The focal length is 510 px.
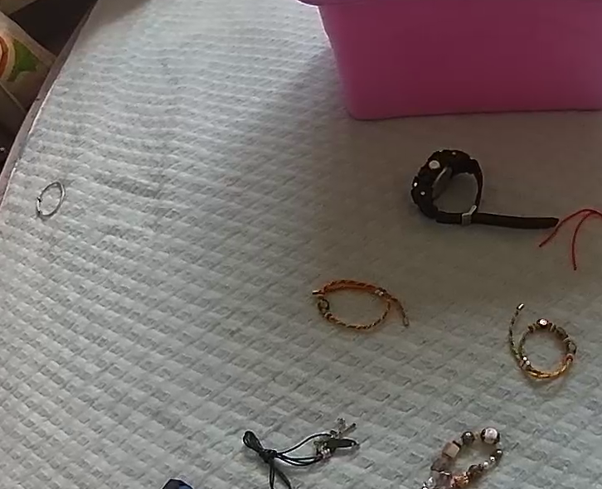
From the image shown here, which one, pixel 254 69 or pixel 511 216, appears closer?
pixel 511 216

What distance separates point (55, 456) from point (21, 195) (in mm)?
367

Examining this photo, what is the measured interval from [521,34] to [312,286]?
0.30m

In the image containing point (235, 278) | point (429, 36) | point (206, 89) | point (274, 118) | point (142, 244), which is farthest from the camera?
point (206, 89)

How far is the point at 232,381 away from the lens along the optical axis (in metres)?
0.43

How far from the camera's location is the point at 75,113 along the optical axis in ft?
2.26

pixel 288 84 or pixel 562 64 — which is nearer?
pixel 562 64

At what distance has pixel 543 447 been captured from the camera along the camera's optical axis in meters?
0.34

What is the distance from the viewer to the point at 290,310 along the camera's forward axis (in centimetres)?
45.0

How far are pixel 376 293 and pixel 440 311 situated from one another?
5.8cm

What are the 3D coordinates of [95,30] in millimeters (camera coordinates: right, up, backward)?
(-382, 396, -816)

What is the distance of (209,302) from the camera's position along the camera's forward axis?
0.48 metres

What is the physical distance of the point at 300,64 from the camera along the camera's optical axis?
0.62 m

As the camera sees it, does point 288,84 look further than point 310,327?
Yes

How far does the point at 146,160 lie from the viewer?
59.6 cm

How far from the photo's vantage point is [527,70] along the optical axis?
0.46m

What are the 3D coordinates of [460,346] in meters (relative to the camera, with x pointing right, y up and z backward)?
(0.130, -0.082, -0.396)

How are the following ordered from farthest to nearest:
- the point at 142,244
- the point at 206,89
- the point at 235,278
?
the point at 206,89 → the point at 142,244 → the point at 235,278

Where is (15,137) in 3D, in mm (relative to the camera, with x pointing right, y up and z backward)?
(-541, 222, -838)

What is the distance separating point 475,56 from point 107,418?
1.590 feet

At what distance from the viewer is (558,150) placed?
1.577ft

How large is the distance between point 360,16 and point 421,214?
194 millimetres

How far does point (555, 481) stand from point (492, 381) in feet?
0.32
